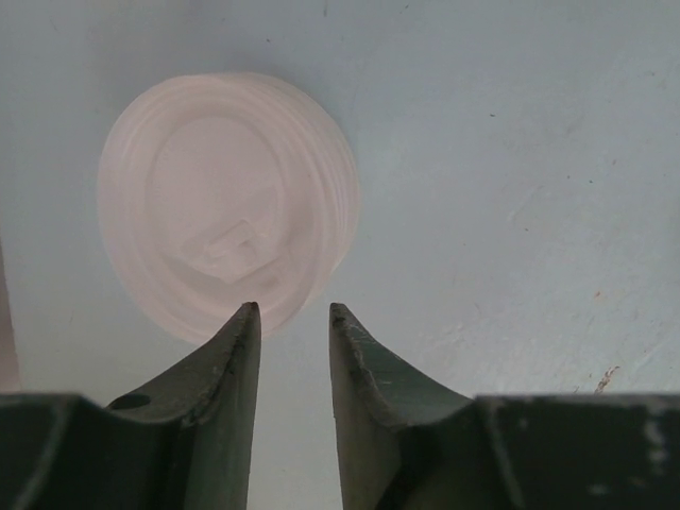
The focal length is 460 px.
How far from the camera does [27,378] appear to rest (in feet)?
0.961

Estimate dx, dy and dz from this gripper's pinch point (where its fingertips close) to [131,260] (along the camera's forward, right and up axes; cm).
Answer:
(1.0, -6.0, 1.6)

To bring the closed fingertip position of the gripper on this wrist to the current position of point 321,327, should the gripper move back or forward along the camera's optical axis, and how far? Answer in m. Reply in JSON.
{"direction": "forward", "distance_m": 0.063}

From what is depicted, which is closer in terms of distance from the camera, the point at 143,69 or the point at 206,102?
the point at 206,102

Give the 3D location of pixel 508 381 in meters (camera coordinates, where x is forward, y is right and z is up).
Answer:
(0.196, 0.069, -0.053)

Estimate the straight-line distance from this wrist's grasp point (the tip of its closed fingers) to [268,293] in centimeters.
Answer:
1.7

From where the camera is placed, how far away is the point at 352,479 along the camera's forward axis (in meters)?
0.089

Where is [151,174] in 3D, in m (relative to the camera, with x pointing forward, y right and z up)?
(0.153, -0.066, 0.028)

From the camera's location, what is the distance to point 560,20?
14.7cm

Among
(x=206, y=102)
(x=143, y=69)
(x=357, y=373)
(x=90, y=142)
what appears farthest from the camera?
(x=90, y=142)

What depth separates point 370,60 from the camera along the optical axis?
6.51 inches

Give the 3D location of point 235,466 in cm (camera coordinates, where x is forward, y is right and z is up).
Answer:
(8.8, -2.1, -4.2)

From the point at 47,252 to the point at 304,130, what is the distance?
189 mm

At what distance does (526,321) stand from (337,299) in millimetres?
76

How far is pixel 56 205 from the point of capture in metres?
0.230

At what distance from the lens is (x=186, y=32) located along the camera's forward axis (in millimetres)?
179

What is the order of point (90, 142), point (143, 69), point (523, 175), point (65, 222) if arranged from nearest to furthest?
point (523, 175) → point (143, 69) → point (90, 142) → point (65, 222)

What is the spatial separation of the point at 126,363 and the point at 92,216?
9.0 cm

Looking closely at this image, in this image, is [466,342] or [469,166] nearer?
[469,166]

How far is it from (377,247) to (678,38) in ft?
0.371

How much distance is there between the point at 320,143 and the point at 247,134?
29mm

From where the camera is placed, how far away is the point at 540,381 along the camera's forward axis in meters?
0.192

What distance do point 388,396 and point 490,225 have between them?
0.117 metres

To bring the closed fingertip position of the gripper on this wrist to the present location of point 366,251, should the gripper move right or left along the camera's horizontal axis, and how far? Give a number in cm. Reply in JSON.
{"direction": "right", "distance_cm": 2.6}

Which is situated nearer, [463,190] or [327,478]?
[463,190]

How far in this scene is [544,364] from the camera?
0.619 feet

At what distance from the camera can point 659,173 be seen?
15.5 cm
